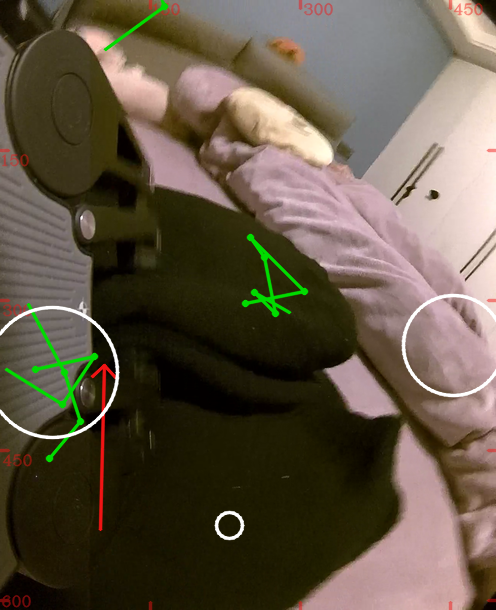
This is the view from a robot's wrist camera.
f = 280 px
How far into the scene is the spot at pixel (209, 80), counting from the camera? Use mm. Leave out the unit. 600
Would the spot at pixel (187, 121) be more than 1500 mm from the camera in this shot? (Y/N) N
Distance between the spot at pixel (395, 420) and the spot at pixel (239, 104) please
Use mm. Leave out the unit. 674
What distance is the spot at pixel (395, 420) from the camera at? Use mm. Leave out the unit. 145
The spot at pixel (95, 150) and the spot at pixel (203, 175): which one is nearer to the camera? spot at pixel (95, 150)
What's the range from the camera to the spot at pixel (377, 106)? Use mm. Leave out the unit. 1612
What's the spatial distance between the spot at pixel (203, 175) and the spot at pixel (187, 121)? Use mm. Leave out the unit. 245
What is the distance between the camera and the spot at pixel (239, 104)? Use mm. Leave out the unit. 533
